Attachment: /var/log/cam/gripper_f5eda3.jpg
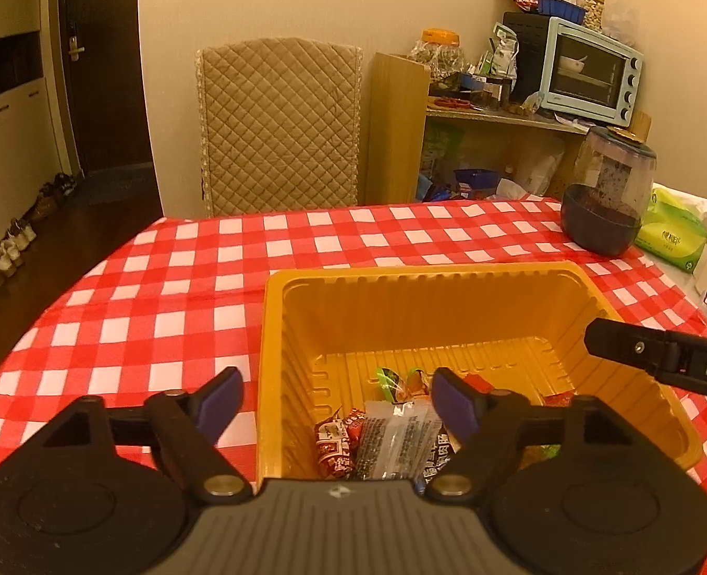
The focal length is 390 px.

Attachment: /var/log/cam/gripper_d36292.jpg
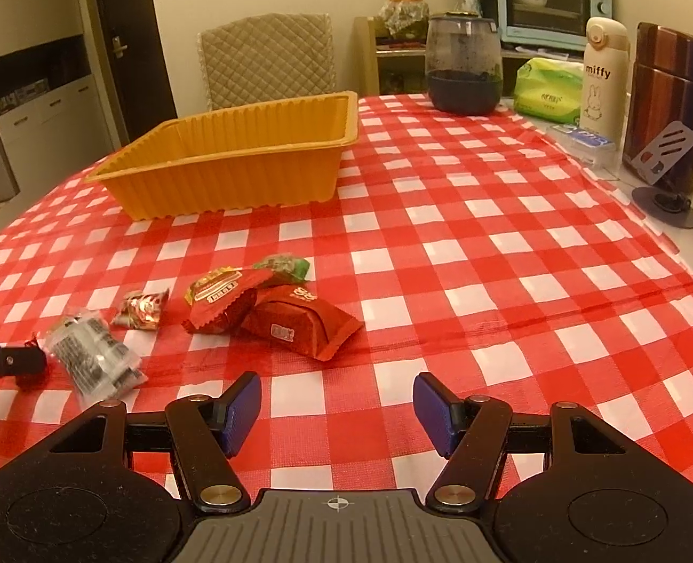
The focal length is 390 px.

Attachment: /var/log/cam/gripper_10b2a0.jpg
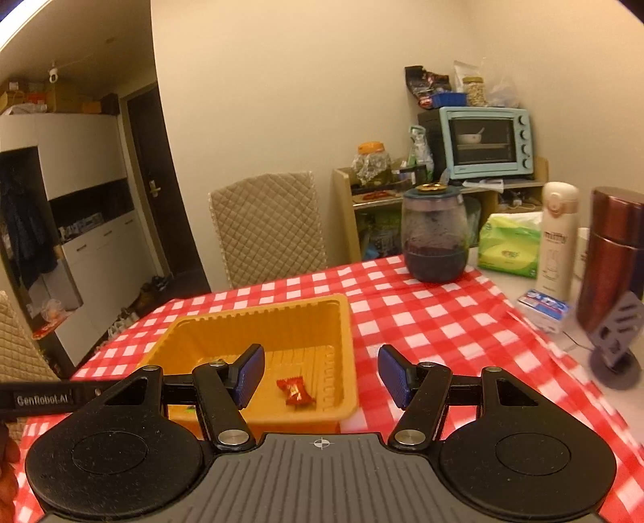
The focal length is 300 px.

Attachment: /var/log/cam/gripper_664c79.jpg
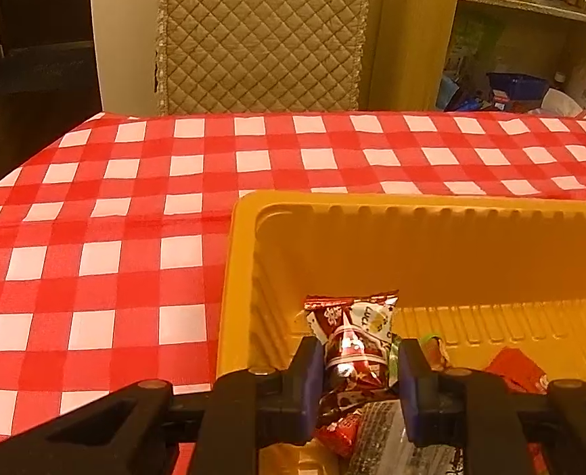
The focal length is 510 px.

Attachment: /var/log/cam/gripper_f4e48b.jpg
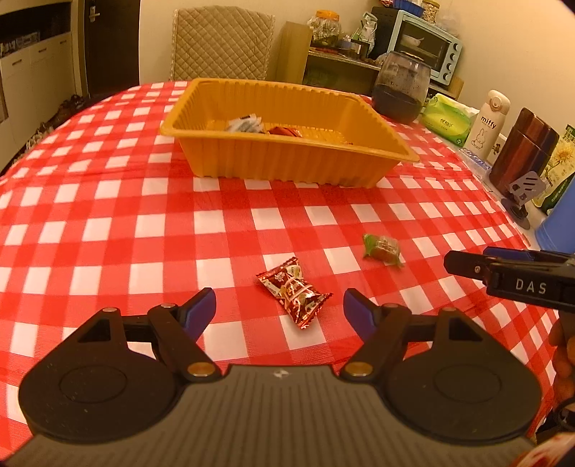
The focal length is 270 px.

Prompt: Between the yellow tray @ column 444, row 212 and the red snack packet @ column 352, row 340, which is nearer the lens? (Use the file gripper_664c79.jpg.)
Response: the red snack packet

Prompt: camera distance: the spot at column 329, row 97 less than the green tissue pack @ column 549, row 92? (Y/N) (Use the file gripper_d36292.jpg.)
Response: Y

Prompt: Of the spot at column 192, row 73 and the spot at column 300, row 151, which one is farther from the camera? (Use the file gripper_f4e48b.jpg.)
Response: the spot at column 192, row 73

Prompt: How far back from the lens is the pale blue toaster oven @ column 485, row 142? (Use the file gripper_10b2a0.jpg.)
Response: 1.025 m

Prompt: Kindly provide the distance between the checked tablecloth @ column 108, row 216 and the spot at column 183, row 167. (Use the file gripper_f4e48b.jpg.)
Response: 0.103 m

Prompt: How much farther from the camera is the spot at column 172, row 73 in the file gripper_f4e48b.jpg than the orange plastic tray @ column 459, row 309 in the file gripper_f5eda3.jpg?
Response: 0.623 m

